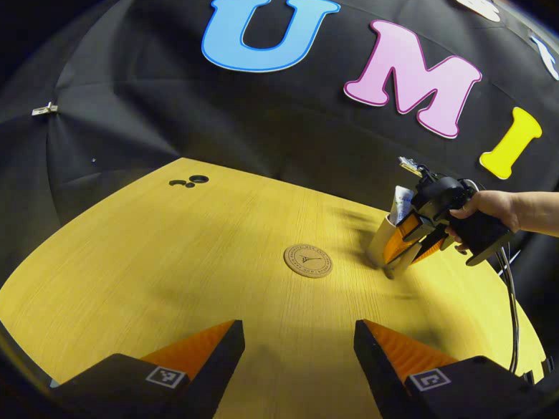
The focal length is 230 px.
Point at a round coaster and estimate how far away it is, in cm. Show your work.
Location: (307, 260)
Endpoints: (285, 250), (330, 271)
Size in the image = sqrt((330 - 285)**2 + (271 - 250)**2) = 50 px
Physical size ~ 8.5 cm
Distance = focal length * physical size / size in the image = 230 * 8.5 / 50 = 39.1 cm
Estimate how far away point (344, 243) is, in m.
0.46
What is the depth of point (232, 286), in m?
0.28
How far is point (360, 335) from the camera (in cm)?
13.9
